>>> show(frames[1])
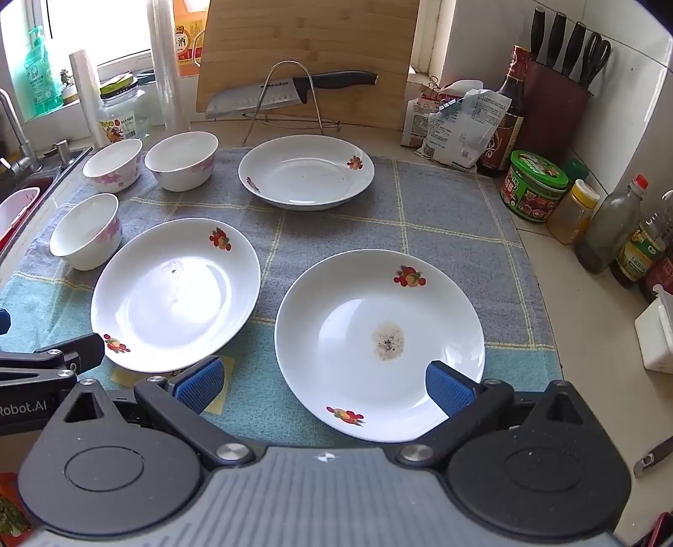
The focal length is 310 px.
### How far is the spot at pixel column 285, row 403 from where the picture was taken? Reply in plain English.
The camera is separated from the spot at pixel column 285, row 403 by 9.8 inches.

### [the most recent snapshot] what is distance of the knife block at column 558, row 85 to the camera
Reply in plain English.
The estimated depth of the knife block at column 558, row 85 from the camera is 12.6 inches.

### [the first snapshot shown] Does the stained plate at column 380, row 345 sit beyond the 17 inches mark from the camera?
No

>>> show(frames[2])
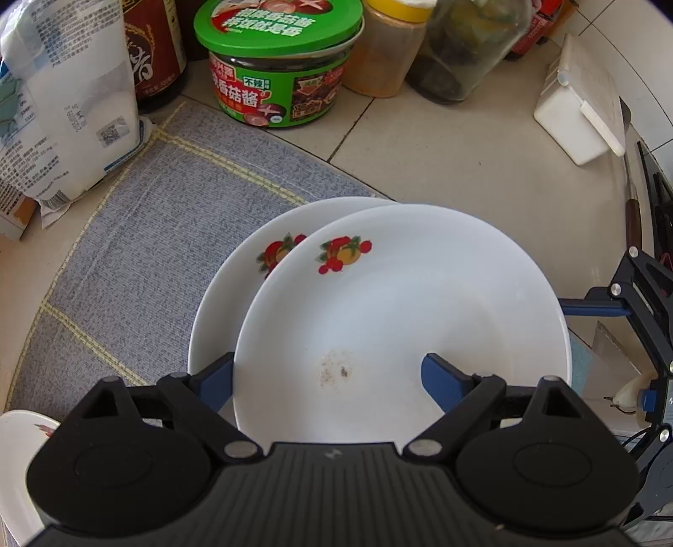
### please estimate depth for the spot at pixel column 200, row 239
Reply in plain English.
Judging by eye, the spot at pixel column 200, row 239 is 7.1 inches from the camera.

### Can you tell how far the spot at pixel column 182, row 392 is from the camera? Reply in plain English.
The z-distance from the camera to the spot at pixel column 182, row 392 is 3.1 inches.

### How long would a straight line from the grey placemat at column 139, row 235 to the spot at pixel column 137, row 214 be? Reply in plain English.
The actual distance between the grey placemat at column 139, row 235 and the spot at pixel column 137, row 214 is close to 0.6 inches.

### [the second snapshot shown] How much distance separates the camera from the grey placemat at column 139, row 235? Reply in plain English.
The grey placemat at column 139, row 235 appears at a camera distance of 6.8 inches.

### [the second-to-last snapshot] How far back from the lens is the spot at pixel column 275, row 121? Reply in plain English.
The distance between the lens and the spot at pixel column 275, row 121 is 21.8 inches.

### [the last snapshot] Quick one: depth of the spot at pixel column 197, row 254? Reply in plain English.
The camera is separated from the spot at pixel column 197, row 254 by 7.0 inches.

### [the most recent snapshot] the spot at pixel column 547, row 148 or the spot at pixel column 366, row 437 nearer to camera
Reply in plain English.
Comparing how far the spot at pixel column 547, row 148 and the spot at pixel column 366, row 437 are from the camera, the nearer is the spot at pixel column 366, row 437.

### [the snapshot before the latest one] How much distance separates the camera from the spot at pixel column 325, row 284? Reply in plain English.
The spot at pixel column 325, row 284 lies at roughly 11.8 inches from the camera.

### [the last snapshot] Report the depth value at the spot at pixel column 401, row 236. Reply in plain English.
The spot at pixel column 401, row 236 is at a depth of 6.0 inches.

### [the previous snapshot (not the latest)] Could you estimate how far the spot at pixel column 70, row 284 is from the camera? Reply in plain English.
The photo places the spot at pixel column 70, row 284 at a depth of 11.9 inches.

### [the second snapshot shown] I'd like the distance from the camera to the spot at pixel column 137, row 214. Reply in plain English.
The spot at pixel column 137, row 214 sits 6.9 inches from the camera.

